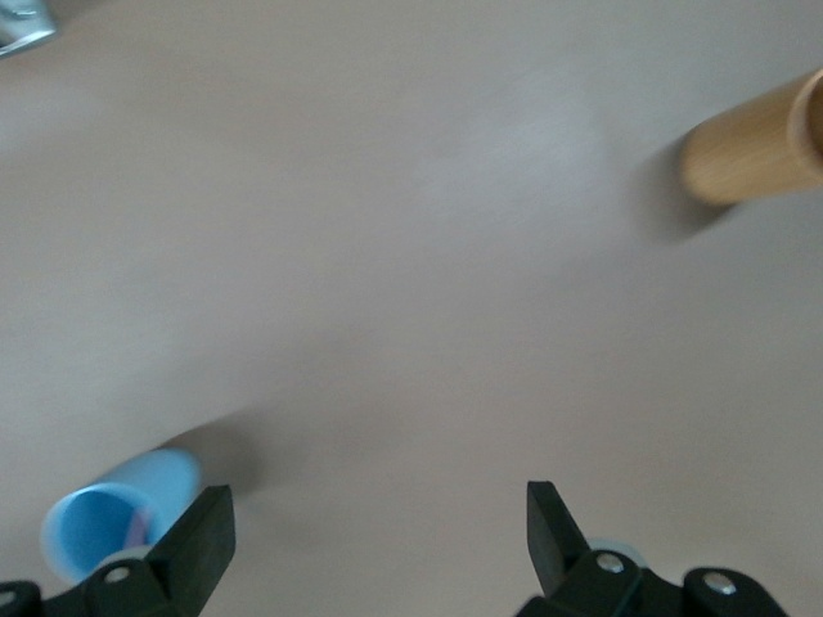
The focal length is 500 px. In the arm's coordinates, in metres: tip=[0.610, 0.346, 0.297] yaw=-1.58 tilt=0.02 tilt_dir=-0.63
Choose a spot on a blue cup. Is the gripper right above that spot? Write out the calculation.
Blue cup: at (70, 539)
Going straight down, the gripper lands at: (395, 343)
Offset right in the image: about -0.244 m
Offset up in the image: about -0.128 m
Image right, in the arm's axes = (cos(yaw), sin(yaw)) = (cos(-1.58), sin(-1.58)) = (-0.009, -1.000)
Image up, in the arm's axes = (-sin(yaw), cos(yaw)) = (1.000, -0.009)
Move = offset right * image right + offset up * image up = -0.244 * (-0.009, -1.000) + (-0.128) * (1.000, -0.009) = (-0.126, 0.245) m
Goal = tip + move = (0.610, 0.346) + (-0.126, 0.245) = (0.484, 0.591) m
Length of the move = sqrt((-0.126)^2 + 0.245^2) = 0.276 m
Lined up (within 0.02 m)? 0.276 >= 0.02, so no
